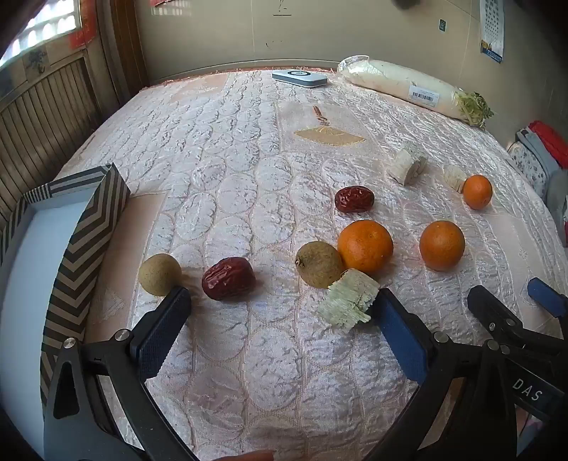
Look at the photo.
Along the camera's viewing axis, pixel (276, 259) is 126 millimetres out.
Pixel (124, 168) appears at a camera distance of 186 millimetres.
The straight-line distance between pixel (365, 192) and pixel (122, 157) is 264 millimetres.
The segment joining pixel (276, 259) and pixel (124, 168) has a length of 197 millimetres.
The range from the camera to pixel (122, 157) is 202 millimetres.
